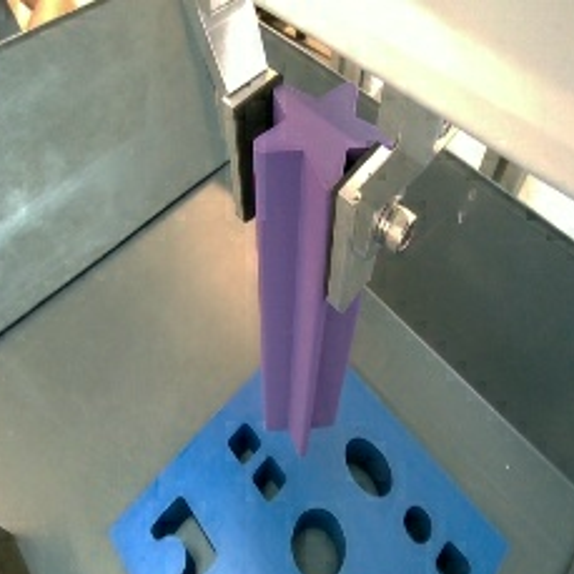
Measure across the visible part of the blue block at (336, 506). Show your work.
True span ≈ 27.8 cm
Edge pixels: (131, 506), (474, 506)
Span in the image = 474 - 131 = 343 px
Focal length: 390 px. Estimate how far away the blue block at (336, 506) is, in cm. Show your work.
Depth = focal length × true span / span in the image = 390 × 27.8 / 343 = 31.6 cm
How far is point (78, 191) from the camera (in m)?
0.475
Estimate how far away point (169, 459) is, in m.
0.379
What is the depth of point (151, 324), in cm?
44.9
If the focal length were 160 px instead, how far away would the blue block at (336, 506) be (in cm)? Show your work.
Depth = focal length × true span / span in the image = 160 × 27.8 / 343 = 13.0 cm
